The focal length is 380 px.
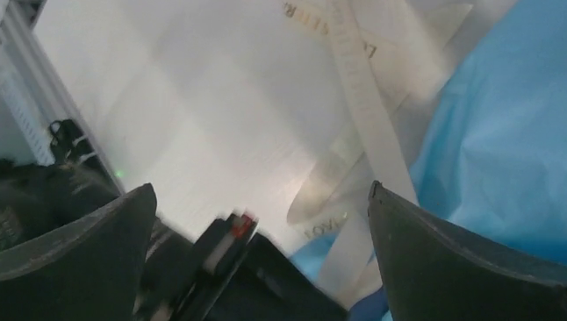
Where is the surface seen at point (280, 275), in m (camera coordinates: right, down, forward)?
(-0.002, 0.070, 0.232)

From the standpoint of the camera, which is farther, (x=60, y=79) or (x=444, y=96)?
(x=60, y=79)

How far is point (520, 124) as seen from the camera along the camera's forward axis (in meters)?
0.210

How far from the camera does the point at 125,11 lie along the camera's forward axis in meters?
0.430

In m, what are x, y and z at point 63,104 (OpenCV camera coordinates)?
(-0.310, -0.079, 0.513)

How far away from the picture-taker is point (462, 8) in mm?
269

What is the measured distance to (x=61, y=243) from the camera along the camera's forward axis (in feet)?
0.276

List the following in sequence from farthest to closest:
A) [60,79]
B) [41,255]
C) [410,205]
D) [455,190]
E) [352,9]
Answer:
[60,79] → [352,9] → [455,190] → [410,205] → [41,255]

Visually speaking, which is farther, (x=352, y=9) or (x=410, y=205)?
(x=352, y=9)

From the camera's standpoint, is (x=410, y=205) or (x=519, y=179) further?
(x=519, y=179)

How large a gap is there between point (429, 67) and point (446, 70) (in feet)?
0.039

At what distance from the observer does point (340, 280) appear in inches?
9.96

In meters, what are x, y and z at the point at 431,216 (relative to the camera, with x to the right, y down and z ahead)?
(0.043, 0.016, 0.112)

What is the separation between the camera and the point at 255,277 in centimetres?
22.2

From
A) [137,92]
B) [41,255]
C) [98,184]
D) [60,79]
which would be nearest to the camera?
[41,255]

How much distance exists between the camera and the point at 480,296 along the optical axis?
7.5 cm

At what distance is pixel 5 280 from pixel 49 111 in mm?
562

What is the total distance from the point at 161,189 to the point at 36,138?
0.262m

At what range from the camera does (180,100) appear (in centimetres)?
41.1

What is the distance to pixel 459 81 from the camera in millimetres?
254

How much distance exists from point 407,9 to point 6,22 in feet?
1.944

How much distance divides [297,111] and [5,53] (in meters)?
0.515

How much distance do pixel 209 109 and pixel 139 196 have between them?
0.908ft
